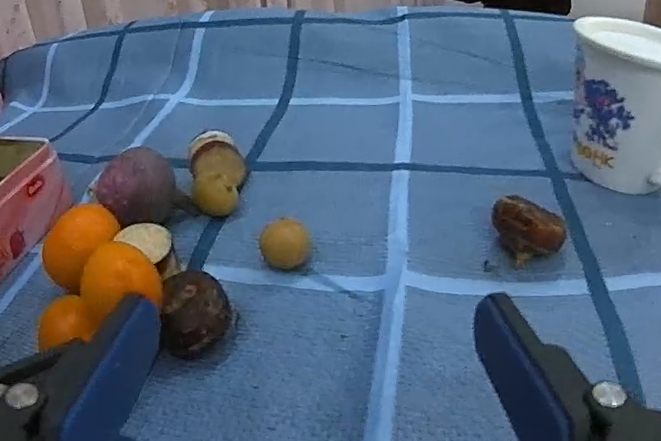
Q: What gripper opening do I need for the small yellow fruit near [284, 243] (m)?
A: 0.027 m
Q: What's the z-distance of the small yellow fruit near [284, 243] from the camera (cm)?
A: 22.5 cm
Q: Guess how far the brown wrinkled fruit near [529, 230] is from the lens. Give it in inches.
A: 8.1 in
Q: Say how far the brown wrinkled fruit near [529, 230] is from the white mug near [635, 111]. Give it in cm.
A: 11.0 cm
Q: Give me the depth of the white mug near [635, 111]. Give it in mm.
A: 228 mm
